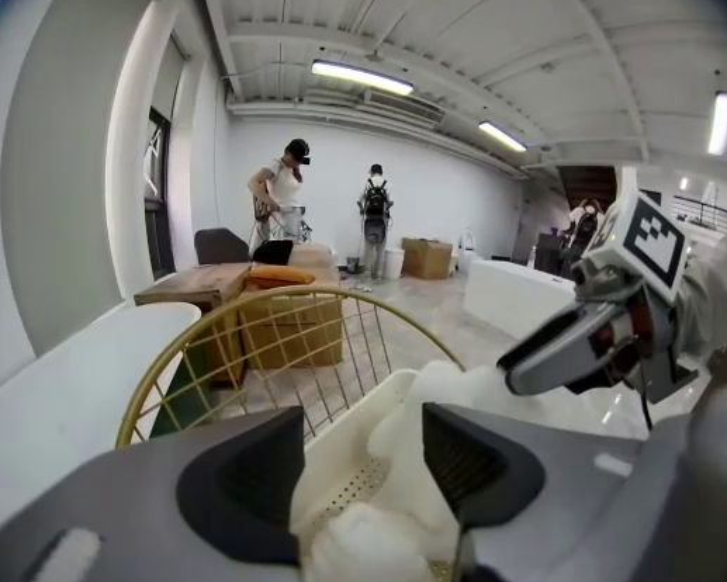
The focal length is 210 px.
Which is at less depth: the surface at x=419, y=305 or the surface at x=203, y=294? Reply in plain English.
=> It looks like the surface at x=203, y=294 is nearer.
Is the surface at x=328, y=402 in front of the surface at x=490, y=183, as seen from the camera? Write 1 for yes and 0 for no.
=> 1
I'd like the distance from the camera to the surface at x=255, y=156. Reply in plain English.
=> Close to 2.67 meters.
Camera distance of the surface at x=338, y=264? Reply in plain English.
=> Around 3.63 meters.
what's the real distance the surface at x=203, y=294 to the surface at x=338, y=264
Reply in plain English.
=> It comes to 2.87 meters.
